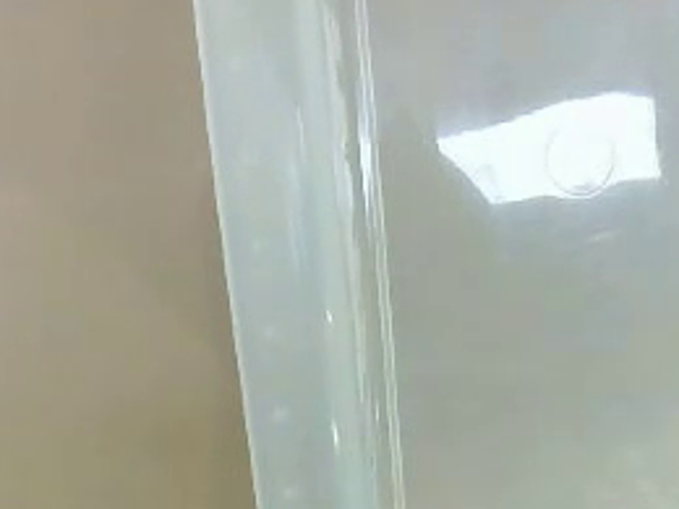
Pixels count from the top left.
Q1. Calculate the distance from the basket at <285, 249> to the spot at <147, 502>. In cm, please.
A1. Around 14.8 centimetres.

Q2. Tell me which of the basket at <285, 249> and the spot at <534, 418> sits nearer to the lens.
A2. The basket at <285, 249>.

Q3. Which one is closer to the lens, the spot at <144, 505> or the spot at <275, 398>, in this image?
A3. The spot at <275, 398>.

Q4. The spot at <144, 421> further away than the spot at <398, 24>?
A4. Yes.

